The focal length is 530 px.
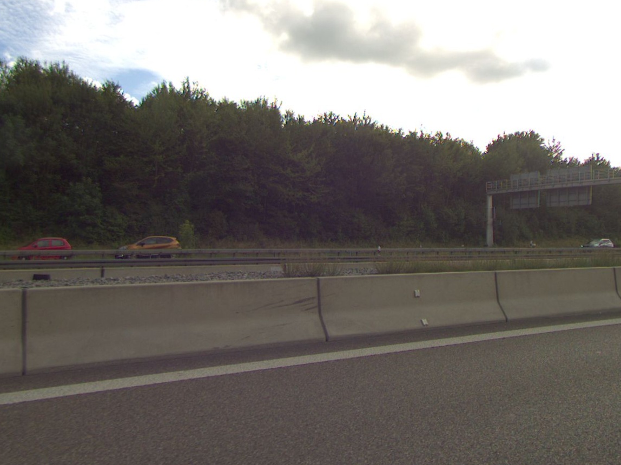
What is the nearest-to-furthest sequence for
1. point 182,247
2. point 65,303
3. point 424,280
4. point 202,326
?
point 65,303 < point 202,326 < point 424,280 < point 182,247

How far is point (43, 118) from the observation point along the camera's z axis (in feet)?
147

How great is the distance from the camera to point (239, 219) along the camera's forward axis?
176ft

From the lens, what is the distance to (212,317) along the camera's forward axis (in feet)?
20.7

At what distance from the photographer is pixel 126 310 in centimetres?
582

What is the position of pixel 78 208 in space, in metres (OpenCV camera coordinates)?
(-19.24, -1.95, 43.77)

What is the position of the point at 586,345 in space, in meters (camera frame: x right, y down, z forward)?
(3.56, 1.40, 6.99)

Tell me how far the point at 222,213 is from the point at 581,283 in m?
46.2

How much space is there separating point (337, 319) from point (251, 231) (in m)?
46.1

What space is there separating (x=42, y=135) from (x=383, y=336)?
45.2 m

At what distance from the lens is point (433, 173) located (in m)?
71.0

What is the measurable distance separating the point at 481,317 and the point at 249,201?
44.6m

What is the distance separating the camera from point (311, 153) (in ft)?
174

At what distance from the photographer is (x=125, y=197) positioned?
47.6 metres

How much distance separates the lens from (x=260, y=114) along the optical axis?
61901mm

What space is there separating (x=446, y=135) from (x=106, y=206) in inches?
2009

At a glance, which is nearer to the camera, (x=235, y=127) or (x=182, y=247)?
(x=182, y=247)

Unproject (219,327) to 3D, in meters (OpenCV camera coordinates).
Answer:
(-1.07, 1.08, 6.31)

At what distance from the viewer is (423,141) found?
217 ft

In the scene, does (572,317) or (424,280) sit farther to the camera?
(572,317)

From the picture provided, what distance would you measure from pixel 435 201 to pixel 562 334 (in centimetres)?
6138

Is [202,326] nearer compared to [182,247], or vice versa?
[202,326]

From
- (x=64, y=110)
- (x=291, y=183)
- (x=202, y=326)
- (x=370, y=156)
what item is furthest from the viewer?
(x=370, y=156)
